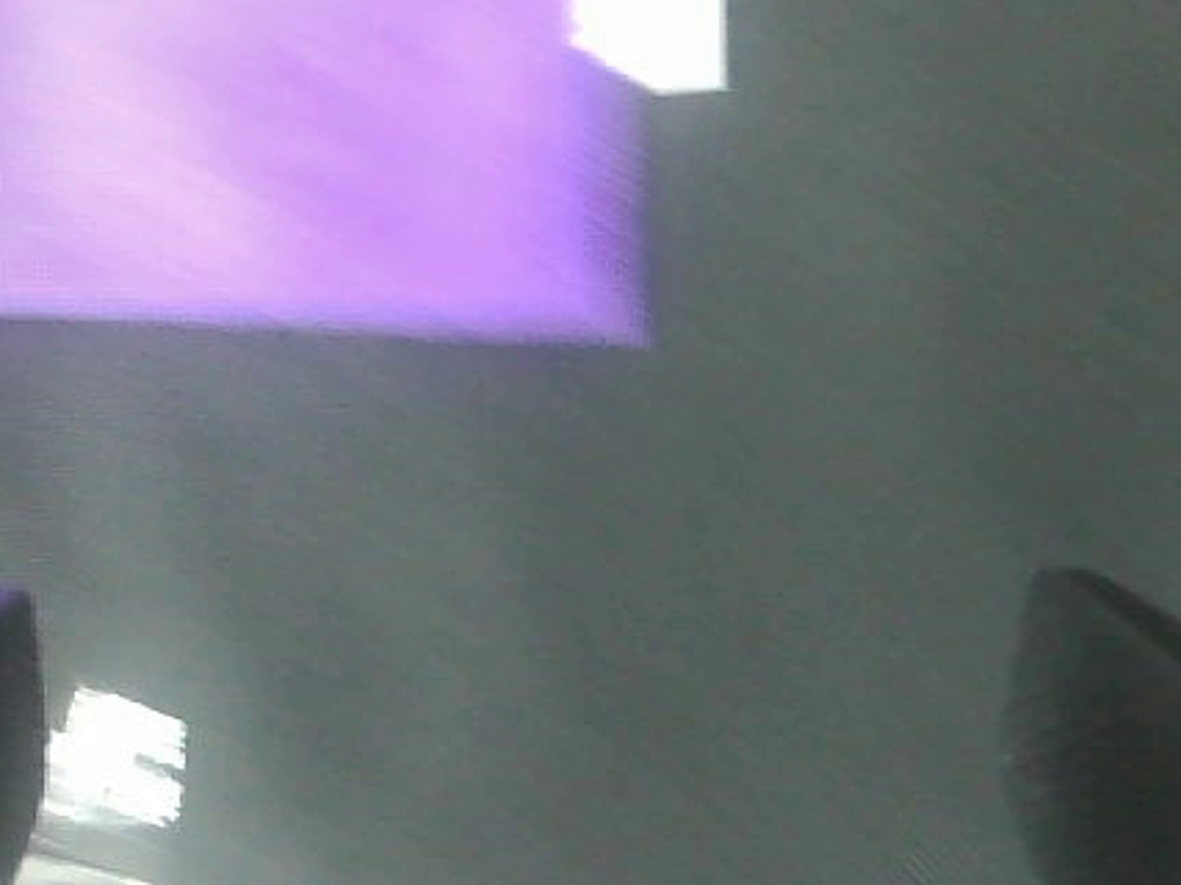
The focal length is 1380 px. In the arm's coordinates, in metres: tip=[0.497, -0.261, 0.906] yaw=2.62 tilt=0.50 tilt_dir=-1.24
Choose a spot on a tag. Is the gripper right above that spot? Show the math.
Tag: at (648, 1)
Going straight down, the gripper lands at: (810, 453)
Error right in the picture ~ -0.034 m
Error up in the picture ~ 0.090 m
Picture right, in the arm's axes = (cos(yaw), sin(yaw)) = (cos(2.62), sin(2.62)) = (-0.867, 0.498)
Picture up, in the arm's axes = (-sin(yaw), cos(yaw)) = (-0.498, -0.867)
Move = error right * picture right + error up * picture up = -0.034 * (-0.867, 0.498) + 0.090 * (-0.498, -0.867) = (-0.015, -0.095) m
New position = tip + move = (0.497, -0.261) + (-0.015, -0.095) = (0.482, -0.356) m
Length of the move = sqrt((-0.015)**2 + (-0.095)**2) = 0.096 m
Lined up (within 0.02 m)? 0.096 >= 0.02, so no
